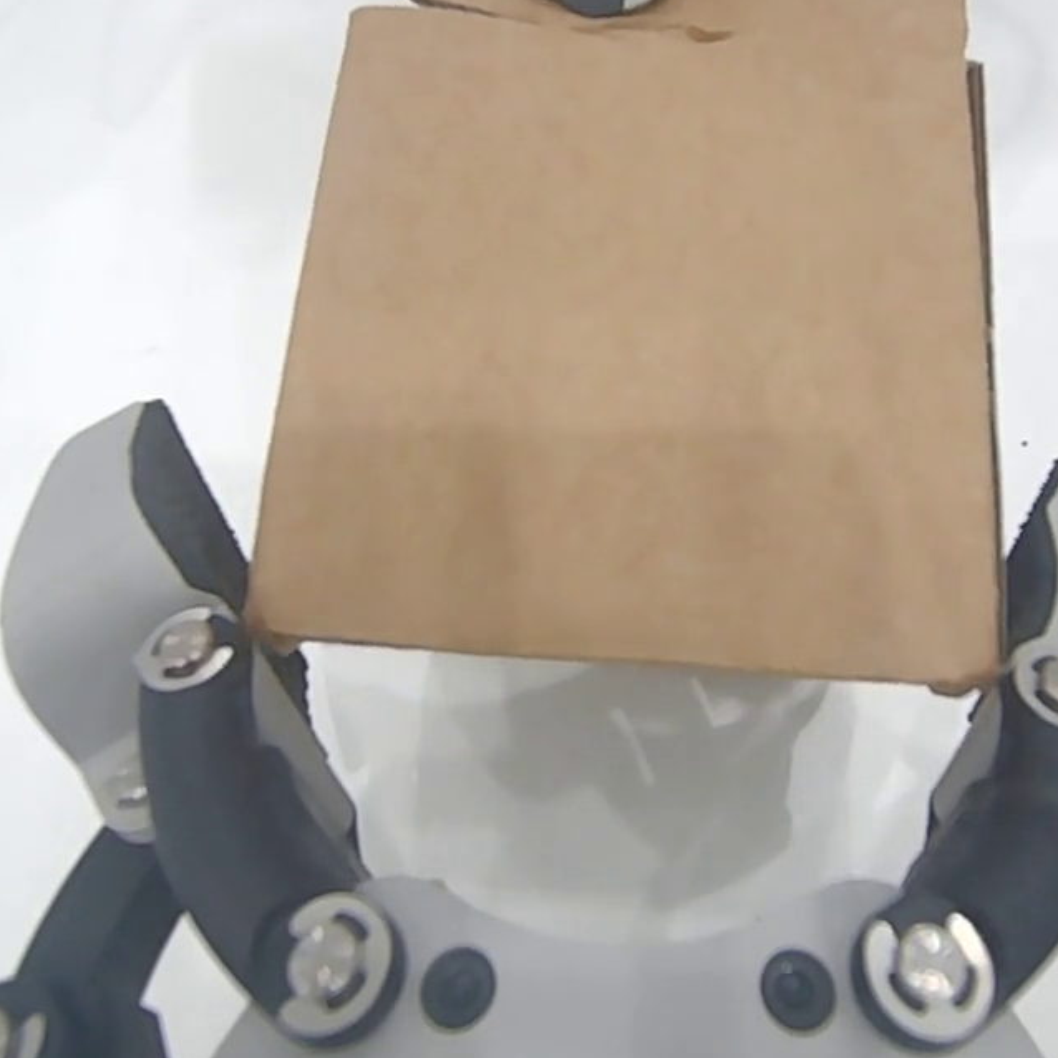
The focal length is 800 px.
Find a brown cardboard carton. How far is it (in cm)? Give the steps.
Pixel: (637, 342)
Edge pixels: (301, 269), (989, 323)
Span in pixels = sqrt((989 - 301)**2 + (323 - 269)**2) = 690 px
Actual span ~ 8.4 cm
Distance = focal length * actual span / span in pixels = 800 * 8.4 / 690 = 9.7 cm
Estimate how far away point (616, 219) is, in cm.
9.8
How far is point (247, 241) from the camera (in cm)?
18.0
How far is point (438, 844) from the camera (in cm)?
14.5
